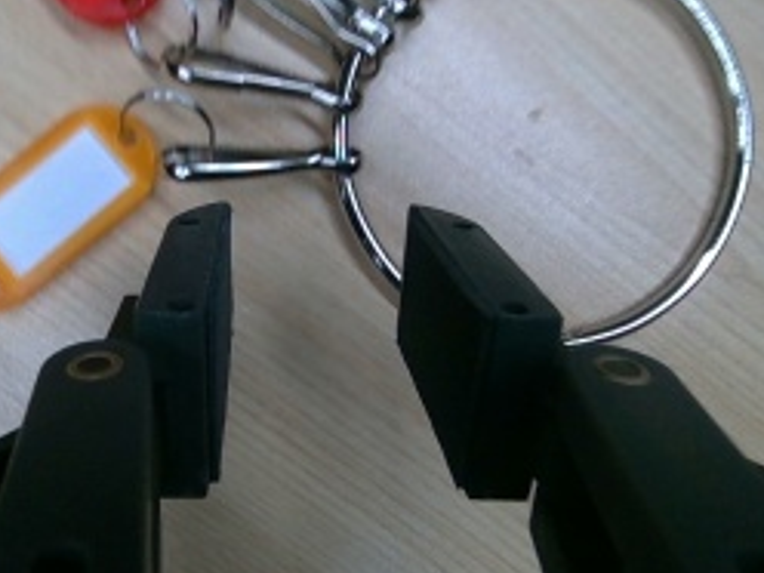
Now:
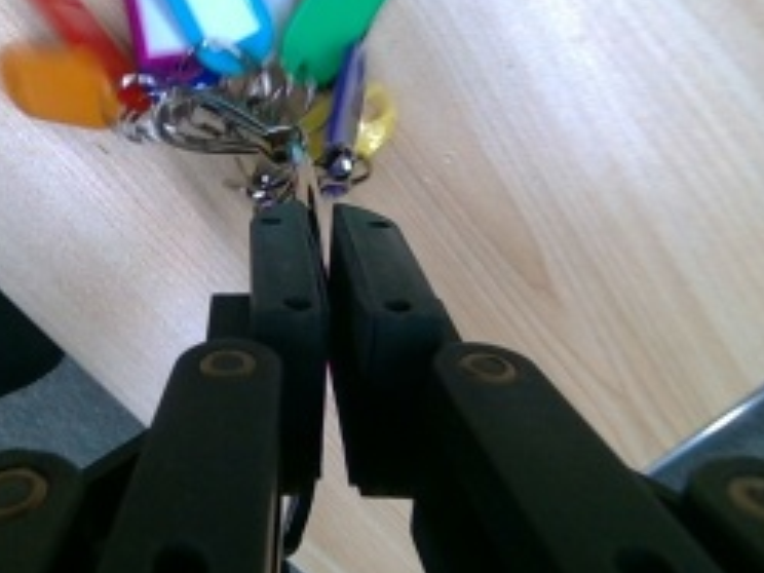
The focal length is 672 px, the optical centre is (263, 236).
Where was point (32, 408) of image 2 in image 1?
out of view
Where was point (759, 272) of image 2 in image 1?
out of view
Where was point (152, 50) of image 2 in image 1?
moved
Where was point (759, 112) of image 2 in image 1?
out of view
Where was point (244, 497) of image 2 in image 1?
on the gripper
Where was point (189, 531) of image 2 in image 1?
on the gripper
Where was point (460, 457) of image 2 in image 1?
on the gripper
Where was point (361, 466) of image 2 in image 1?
on the gripper
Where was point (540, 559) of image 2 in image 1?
on the gripper
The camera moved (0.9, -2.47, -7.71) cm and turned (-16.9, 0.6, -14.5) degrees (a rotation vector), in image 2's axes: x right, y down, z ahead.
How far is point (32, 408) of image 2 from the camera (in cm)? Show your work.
Same point in image 1: out of view, so can't triangulate
Estimated depth ≈ 91.6 cm
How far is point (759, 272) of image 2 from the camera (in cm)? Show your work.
Same point in image 1: out of view, so can't triangulate
Estimated depth ≈ 22.5 cm
